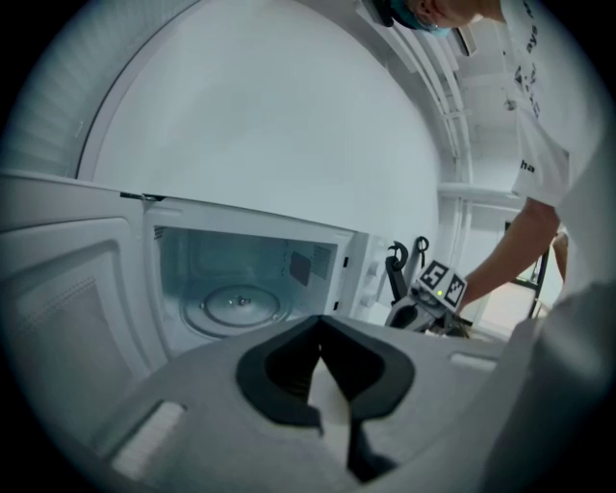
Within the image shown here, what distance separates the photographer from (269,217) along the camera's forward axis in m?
0.194

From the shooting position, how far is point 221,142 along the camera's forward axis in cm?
38.0

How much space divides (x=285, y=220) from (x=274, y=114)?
551 mm

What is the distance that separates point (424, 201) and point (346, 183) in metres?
1.500

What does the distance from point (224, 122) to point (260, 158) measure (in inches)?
7.22

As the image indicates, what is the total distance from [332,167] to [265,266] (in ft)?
1.812

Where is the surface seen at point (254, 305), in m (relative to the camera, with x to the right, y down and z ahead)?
(-0.130, 0.138, 0.310)

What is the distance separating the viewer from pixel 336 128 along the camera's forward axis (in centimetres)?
61.8

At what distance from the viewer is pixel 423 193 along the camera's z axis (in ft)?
4.824

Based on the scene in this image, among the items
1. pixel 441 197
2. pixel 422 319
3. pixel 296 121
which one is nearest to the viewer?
pixel 422 319

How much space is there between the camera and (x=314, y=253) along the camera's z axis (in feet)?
1.139

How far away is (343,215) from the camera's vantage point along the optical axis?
0.750 metres

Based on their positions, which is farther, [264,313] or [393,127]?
[393,127]

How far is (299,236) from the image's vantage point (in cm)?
22.9

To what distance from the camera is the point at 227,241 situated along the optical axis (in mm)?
399

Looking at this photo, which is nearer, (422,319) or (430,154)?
(422,319)

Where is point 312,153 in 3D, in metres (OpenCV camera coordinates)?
(0.006, -0.411, 0.578)

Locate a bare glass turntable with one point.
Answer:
[242, 306]
